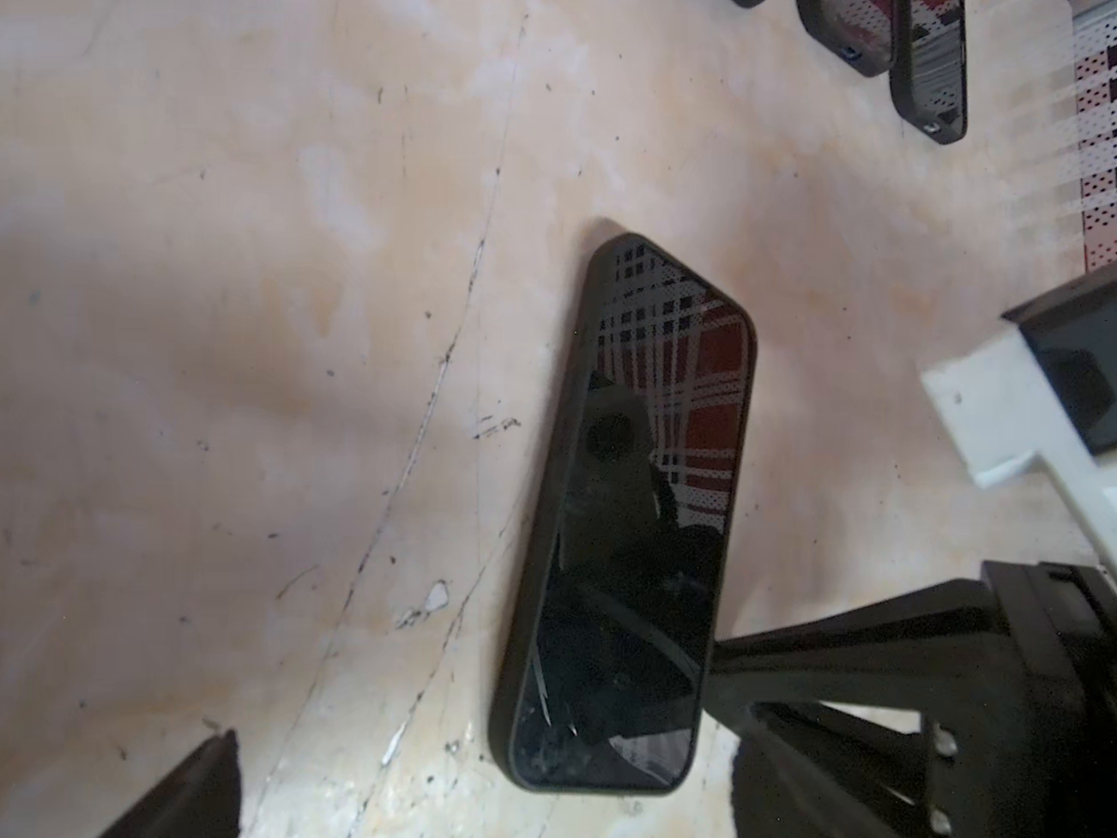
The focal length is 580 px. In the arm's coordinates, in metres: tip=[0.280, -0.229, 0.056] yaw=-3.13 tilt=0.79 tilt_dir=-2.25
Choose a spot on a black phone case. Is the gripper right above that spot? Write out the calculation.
Black phone case: at (599, 272)
Where the gripper would land: (368, 697)
Error right in the picture ≈ 0.067 m
Error up in the picture ≈ 0.107 m
Picture right, in the arm's axes = (cos(yaw), sin(yaw)) = (cos(-3.13), sin(-3.13)) = (-1.000, -0.012)
Picture up, in the arm's axes = (-sin(yaw), cos(yaw)) = (0.012, -1.000)
Move = error right · picture right + error up · picture up = 0.067 · (-1.000, -0.012) + 0.107 · (0.012, -1.000) = (-0.066, -0.108) m
Goal = tip + move = (0.280, -0.229) + (-0.066, -0.108) = (0.214, -0.337) m
Length of the move = √((-0.066)² + (-0.108)²) = 0.127 m
Lined up (within 0.02 m)? 0.127 ≥ 0.02, so no
